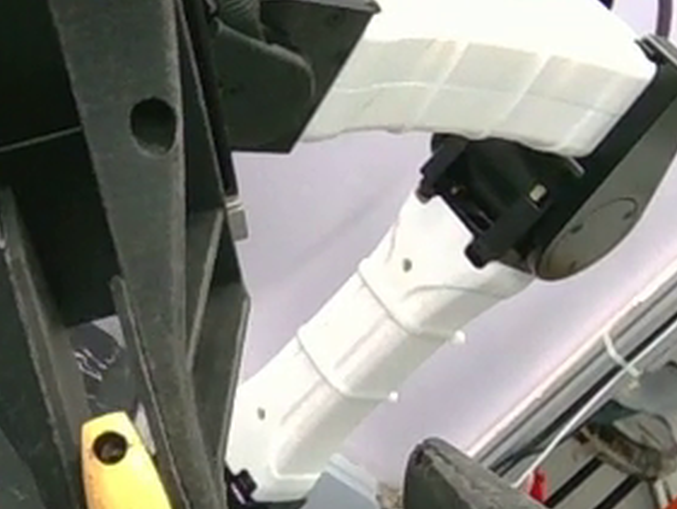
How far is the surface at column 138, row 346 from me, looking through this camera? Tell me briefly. In this image, the depth of the surface at column 138, row 346 is roughly 17.3 centimetres.
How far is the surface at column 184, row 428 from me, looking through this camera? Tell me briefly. In this image, the depth of the surface at column 184, row 428 is roughly 17.1 centimetres.
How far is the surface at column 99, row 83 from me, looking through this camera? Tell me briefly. In this image, the depth of the surface at column 99, row 83 is roughly 17.1 centimetres.
